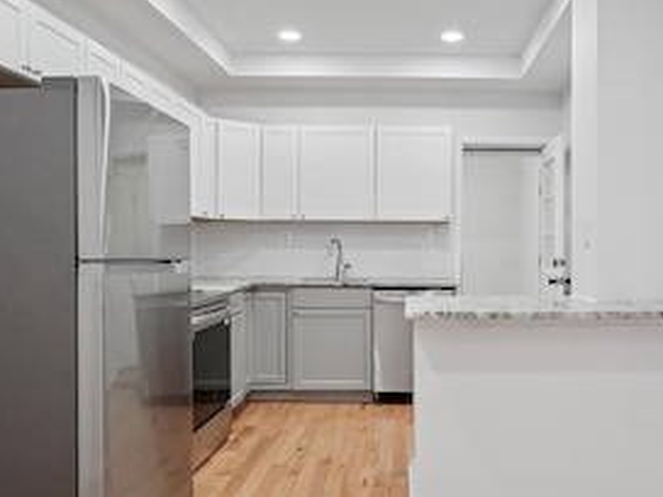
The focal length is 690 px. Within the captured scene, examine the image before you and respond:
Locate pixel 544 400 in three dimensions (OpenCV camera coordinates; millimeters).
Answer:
(887, 627, 2747)

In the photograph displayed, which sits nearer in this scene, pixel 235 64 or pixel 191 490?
pixel 191 490

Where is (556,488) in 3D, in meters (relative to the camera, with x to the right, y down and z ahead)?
(0.94, 0.99, 2.74)

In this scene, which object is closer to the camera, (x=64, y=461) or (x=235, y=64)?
(x=64, y=461)

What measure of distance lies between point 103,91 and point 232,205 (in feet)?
10.8

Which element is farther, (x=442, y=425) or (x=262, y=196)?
(x=262, y=196)

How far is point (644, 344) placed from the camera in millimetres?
2722

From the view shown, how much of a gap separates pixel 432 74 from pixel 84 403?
3.88 meters

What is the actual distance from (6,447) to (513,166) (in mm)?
6057

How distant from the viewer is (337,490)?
3303 mm

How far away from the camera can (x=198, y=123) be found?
5.22 meters

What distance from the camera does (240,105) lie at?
233 inches

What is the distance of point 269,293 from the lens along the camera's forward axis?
5366 millimetres

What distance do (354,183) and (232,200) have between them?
3.24 ft

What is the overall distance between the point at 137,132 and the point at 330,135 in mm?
3195

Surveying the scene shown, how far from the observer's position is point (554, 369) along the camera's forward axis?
108 inches

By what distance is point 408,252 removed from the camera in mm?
5835

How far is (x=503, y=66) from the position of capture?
534 centimetres

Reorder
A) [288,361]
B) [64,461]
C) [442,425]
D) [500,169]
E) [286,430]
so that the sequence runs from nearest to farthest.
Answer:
[64,461], [442,425], [286,430], [288,361], [500,169]

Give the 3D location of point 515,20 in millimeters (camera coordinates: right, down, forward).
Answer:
(1243, -1517, 4461)

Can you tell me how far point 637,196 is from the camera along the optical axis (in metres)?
3.02

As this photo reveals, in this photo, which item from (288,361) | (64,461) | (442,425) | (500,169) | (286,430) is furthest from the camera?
(500,169)

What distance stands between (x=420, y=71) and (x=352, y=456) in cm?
301
